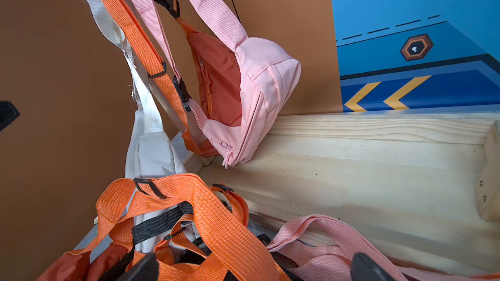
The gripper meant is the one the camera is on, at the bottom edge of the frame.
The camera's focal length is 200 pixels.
Is the separation between the black buckle at (139, 181) and the tool tip below 20 inches? Write 1 for yes and 0 for no.
1
